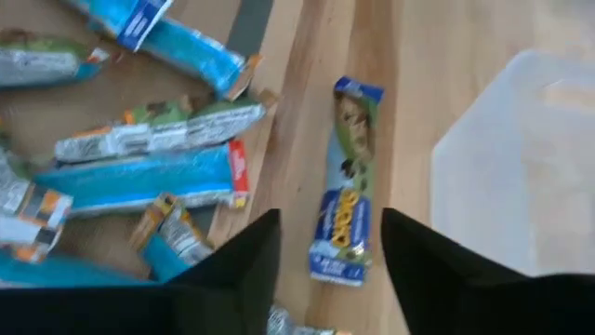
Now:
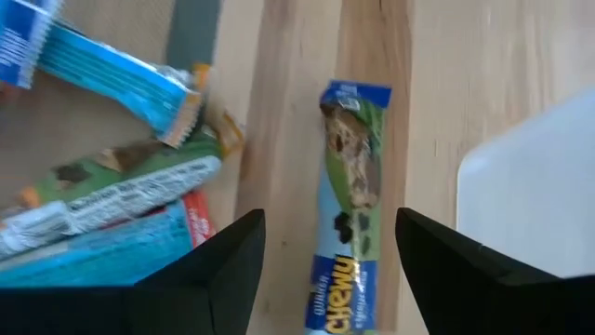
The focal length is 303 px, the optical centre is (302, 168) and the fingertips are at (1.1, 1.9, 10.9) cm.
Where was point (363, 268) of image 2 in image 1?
[362, 199]
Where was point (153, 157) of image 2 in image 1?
[216, 103]
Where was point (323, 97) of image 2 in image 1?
[335, 86]
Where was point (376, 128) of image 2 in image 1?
[372, 111]
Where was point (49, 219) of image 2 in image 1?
[137, 134]
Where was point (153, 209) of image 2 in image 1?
[208, 145]
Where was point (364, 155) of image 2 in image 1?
[364, 124]
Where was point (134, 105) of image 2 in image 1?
[207, 70]
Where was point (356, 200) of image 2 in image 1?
[357, 152]
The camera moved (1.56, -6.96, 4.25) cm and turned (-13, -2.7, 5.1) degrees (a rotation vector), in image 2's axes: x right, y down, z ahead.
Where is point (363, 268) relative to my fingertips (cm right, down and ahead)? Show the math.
Same point in image 1: (362, 199)
Lens distortion: small
Corrected for the turn = (362, 199) rotated by (13, 2.7, -5.1) degrees = (377, 124)
Disparity in y = 124 - 268 = -144 px
Pixels from centre = 124 - 168 = -44 px
Depth = (focal length * move down - pixels from centre * move ahead) / disparity = (303 * (-6.96) - (-44) * 4.25) / (-144) = (-2108.88 - (-187)) / (-144) = -1921.88 / (-144) = 13.3 cm
Right of the camera = (x - centre x) * depth / focal length = (363 - 302) * 13.3 / 303 = 2.7 cm
Down from the camera = (y - centre y) * depth / focal length = (268 - 168) * 13.3 / 303 = 4.4 cm
Offset = (right, down, depth) - fingertips = (2.7, 4.4, 13.3) - (1.1, 1.9, 10.9) = (1.6, 2.5, 2.4) cm
Between the fingers? no
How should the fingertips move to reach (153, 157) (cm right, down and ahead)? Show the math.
Same point in image 1: (216, 103)
Lens distortion: small
Corrected for the turn = (216, 103) rotated by (13, 2.7, -5.1) degrees = (216, 36)
Disparity in y = 36 - 157 = -121 px
Pixels from centre = 36 - 168 = -132 px
Depth = (focal length * move down - pixels from centre * move ahead) / disparity = (303 * (-6.96) - (-132) * 4.25) / (-121) = (-2108.88 - (-561)) / (-121) = -1547.88 / (-121) = 12.8 cm
Right of the camera = (x - centre x) * depth / focal length = (153 - 302) * 12.8 / 303 = -6.3 cm
Down from the camera = (y - centre y) * depth / focal length = (157 - 168) * 12.8 / 303 = -0.5 cm
Offset = (right, down, depth) - fingertips = (-6.3, -0.5, 12.8) - (1.1, 1.9, 10.9) = (-7.4, -2.4, 1.9) cm
Between the fingers? no
